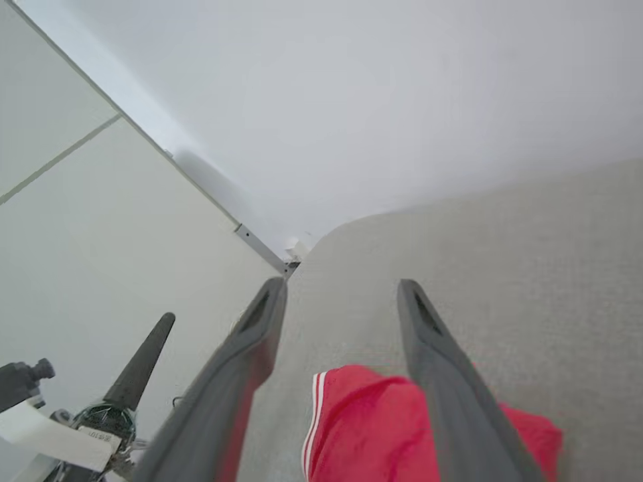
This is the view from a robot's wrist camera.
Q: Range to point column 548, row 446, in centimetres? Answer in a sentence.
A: The z-distance from the camera to point column 548, row 446 is 17 cm.
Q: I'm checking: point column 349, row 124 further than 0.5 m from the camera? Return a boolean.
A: true
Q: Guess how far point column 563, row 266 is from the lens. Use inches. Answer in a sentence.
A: The estimated depth of point column 563, row 266 from the camera is 11 in.
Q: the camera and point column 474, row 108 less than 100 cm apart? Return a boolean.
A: true
